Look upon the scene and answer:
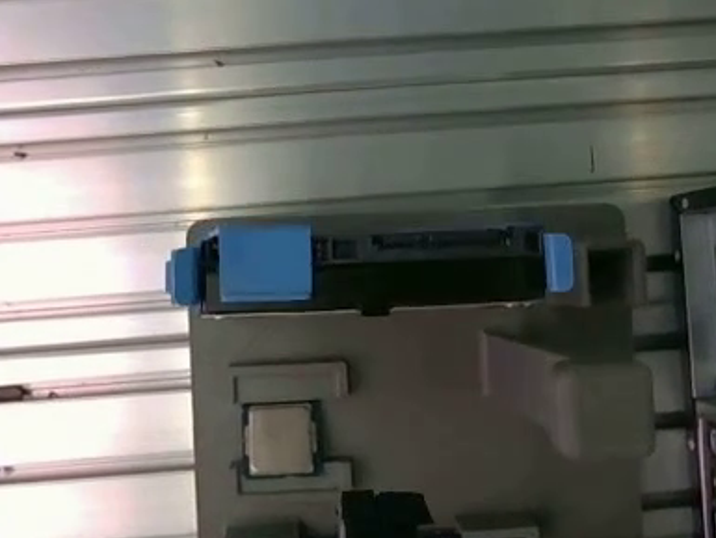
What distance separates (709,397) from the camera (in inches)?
14.50

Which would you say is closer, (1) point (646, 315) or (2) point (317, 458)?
(2) point (317, 458)

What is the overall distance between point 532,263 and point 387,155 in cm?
16.7

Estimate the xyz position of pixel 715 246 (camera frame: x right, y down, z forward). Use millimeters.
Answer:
(175, -11, 365)

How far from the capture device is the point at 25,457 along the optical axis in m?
0.36

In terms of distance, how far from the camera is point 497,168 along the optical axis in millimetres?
374

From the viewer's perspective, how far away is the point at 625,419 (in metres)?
0.23

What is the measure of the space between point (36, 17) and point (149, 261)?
0.14m

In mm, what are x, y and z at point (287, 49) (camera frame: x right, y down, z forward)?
(-36, -111, 369)

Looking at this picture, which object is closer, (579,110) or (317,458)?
(317,458)

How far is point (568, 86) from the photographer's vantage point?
376mm

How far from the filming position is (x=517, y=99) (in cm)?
37.4

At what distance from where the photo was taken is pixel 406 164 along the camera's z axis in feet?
1.22

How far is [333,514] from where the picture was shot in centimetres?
36.0

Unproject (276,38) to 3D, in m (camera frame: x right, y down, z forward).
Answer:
(-0.041, -0.117, 0.368)

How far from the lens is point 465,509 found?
0.37 m

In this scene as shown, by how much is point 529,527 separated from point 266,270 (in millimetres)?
209

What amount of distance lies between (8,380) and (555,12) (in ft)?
1.09

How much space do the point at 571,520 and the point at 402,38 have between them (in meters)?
0.26

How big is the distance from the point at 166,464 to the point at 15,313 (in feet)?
0.35
